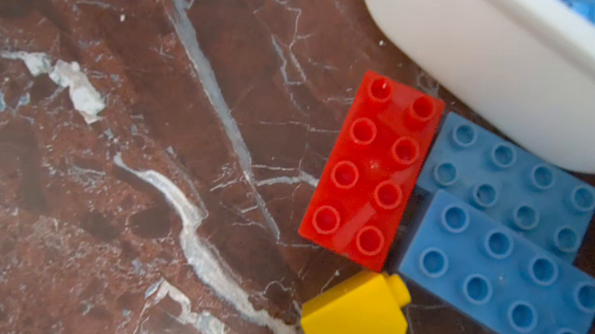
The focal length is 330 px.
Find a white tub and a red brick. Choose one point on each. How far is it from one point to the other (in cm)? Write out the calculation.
White tub: at (505, 60), depth ≈ 10.1 cm
Red brick: at (372, 170), depth ≈ 11.7 cm
Offset across the image ≈ 4.9 cm
Depth offset = 11.7 - 10.1 = 1.6 cm
Distance = √(offset across the image² + depth offset²) = √(4.9² + 1.6²) = 5.2 cm
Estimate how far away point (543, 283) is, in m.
0.108
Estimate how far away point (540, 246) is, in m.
0.122
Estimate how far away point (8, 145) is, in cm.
14.1
